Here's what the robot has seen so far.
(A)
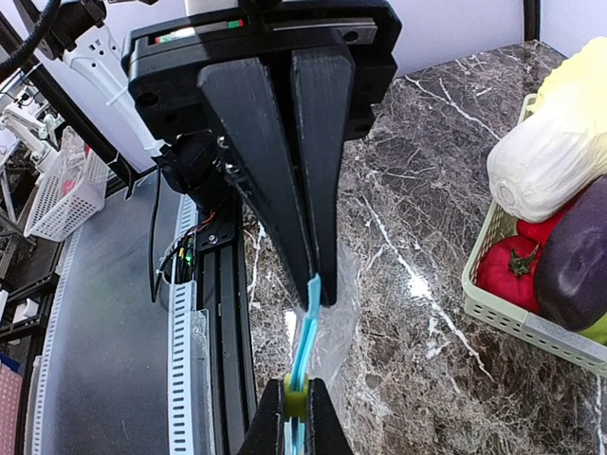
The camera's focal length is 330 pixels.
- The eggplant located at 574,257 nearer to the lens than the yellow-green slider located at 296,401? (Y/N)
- N
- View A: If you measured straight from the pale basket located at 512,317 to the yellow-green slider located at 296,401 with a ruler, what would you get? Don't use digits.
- twenty centimetres
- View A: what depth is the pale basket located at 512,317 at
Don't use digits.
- twenty centimetres
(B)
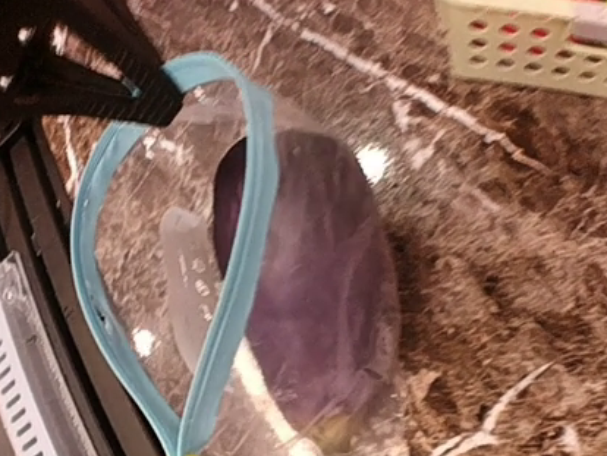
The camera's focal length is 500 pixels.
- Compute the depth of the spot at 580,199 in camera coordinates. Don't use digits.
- twenty-three centimetres
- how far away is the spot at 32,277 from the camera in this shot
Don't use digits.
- thirty-one centimetres
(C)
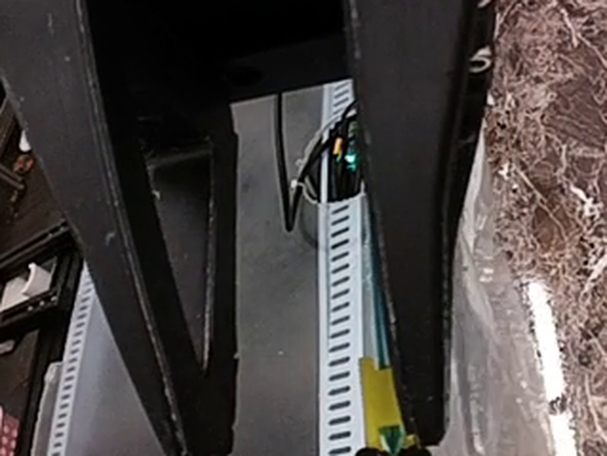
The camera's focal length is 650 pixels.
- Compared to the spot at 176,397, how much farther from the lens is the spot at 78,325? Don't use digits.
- sixty-three centimetres
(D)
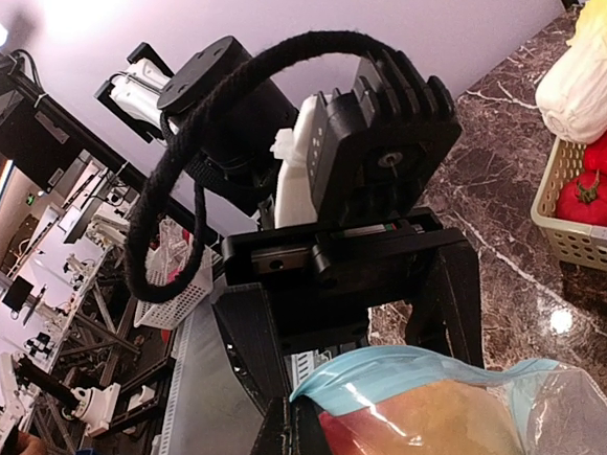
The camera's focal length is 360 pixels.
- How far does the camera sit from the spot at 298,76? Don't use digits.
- sixty-four centimetres
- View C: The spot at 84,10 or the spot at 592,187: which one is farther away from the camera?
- the spot at 592,187
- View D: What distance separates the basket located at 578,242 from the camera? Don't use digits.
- twenty-six centimetres
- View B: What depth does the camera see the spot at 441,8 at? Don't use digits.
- twenty-one centimetres
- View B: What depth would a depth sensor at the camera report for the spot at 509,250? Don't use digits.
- twenty-three centimetres
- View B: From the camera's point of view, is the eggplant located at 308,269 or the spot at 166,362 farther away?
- the spot at 166,362
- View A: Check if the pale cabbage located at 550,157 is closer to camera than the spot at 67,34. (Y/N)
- Y
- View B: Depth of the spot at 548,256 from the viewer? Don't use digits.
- twenty-three centimetres
